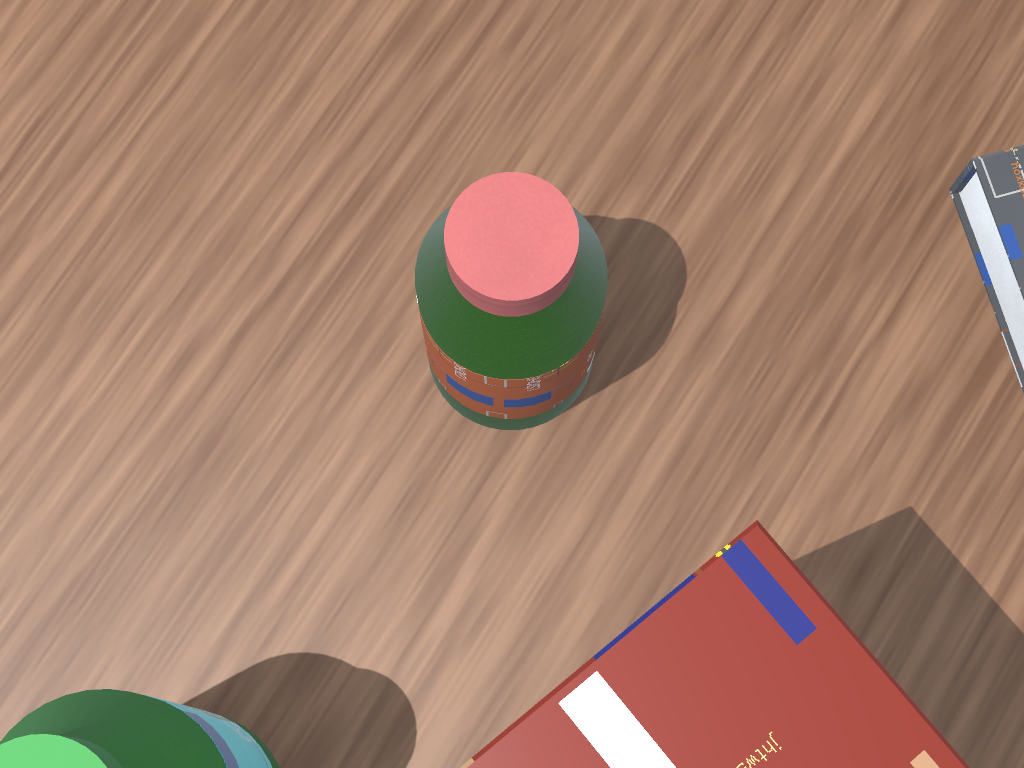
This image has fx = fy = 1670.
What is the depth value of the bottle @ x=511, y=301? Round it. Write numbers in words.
thirty-seven centimetres
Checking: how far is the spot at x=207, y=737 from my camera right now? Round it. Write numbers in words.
thirty-five centimetres
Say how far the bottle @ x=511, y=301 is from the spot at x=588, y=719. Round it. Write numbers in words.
twelve centimetres
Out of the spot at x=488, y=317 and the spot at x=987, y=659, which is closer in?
the spot at x=488, y=317
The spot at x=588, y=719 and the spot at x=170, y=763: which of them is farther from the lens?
the spot at x=170, y=763
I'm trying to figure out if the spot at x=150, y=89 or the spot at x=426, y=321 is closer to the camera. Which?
the spot at x=426, y=321
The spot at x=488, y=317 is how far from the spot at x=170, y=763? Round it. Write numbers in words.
twelve centimetres
